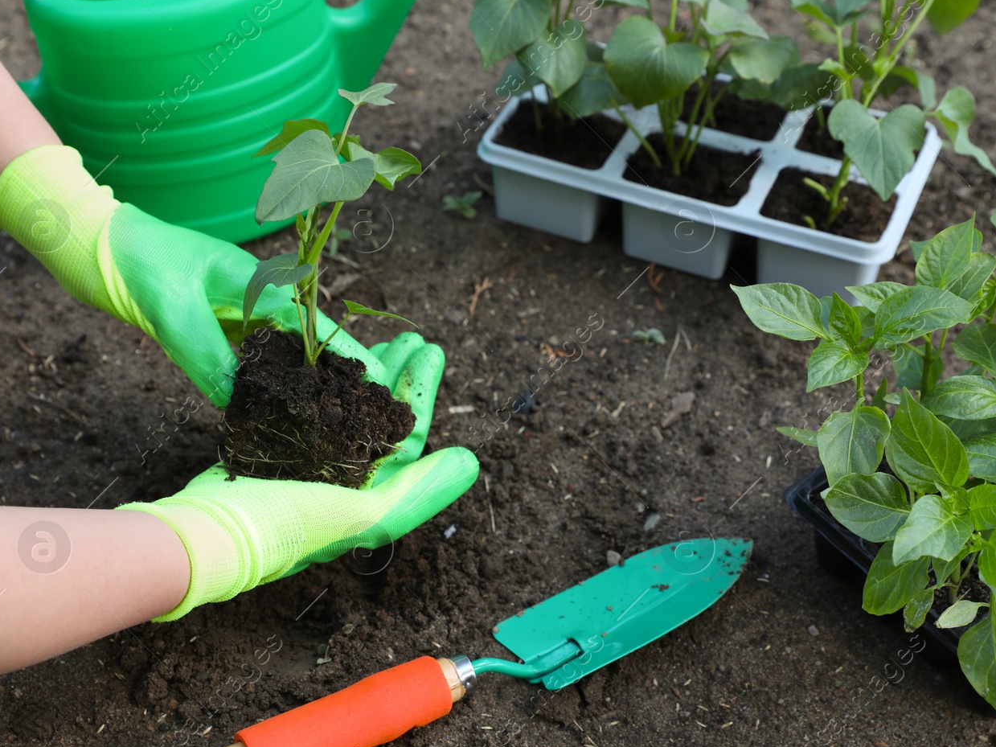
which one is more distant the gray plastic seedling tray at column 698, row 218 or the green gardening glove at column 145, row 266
gray plastic seedling tray

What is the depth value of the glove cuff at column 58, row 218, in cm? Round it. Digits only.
56

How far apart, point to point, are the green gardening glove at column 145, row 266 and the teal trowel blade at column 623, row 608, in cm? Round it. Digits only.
24

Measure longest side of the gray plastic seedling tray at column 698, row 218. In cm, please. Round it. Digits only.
22

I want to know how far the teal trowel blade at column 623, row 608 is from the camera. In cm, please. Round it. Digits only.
53

